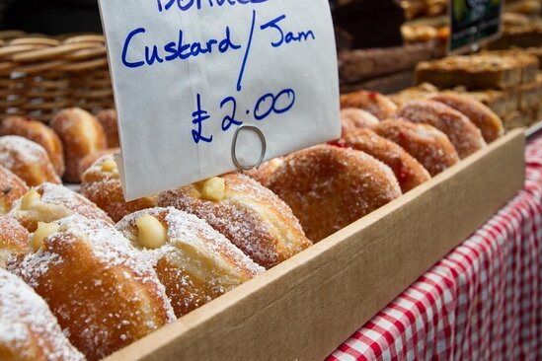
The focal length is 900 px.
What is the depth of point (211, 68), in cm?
54.7
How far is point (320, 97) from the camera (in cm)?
62.5
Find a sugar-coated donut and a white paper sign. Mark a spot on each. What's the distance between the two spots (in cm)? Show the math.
Sugar-coated donut: at (243, 215), depth ~ 52.4 cm
White paper sign: at (214, 65), depth ~ 54.8 cm
Difference in the image plane ~ 9.1 cm
Depth difference = 54.8 - 52.4 = 2.4 cm
Total distance = sqrt(difference in the image plane**2 + depth difference**2) = sqrt(9.1**2 + 2.4**2) = 9.4 cm
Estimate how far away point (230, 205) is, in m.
0.531
